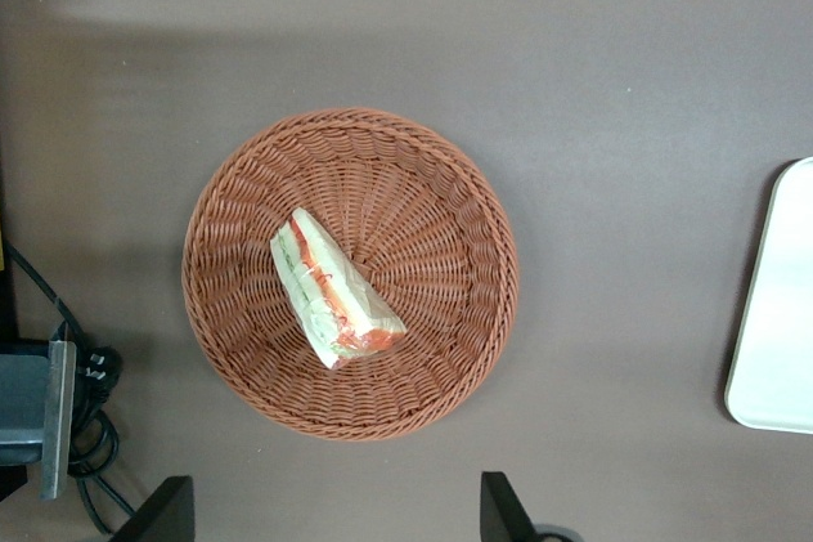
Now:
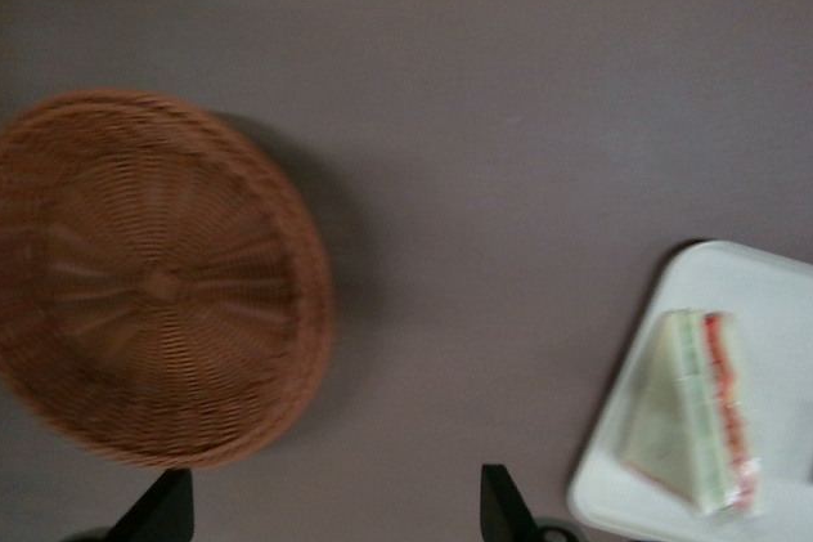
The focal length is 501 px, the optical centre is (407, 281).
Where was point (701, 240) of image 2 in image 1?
[797, 159]
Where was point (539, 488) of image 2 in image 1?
[697, 401]
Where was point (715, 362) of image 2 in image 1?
out of view
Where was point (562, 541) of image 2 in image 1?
on the gripper
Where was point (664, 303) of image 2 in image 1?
[777, 216]
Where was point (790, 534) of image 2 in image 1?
out of view
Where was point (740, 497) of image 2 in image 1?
out of view
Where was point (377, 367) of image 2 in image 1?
[543, 316]
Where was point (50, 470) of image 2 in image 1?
[256, 468]
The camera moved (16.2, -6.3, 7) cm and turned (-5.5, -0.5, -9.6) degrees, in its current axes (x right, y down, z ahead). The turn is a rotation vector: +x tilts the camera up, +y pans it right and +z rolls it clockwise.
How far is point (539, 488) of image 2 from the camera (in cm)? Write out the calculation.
In image 1: (697, 401)
Lens distortion: small
Corrected for the turn = (697, 401) rotated by (5.5, 0.5, 9.6) degrees = (677, 398)
Disparity in x = 677 - 539 = 138 px
Pixels from centre = 677 - 407 = 270 px
Depth = (focal length × move right - pixels from centre × move ahead) / disparity = (501 × 16.2 - 270 × 7) / 138 = (8116.2 - 1890) / 138 = 6226.2 / 138 = 45.1 cm
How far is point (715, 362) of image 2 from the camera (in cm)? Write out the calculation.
In image 1: out of view, so can't triangulate
Depth ≈ 39.3 cm
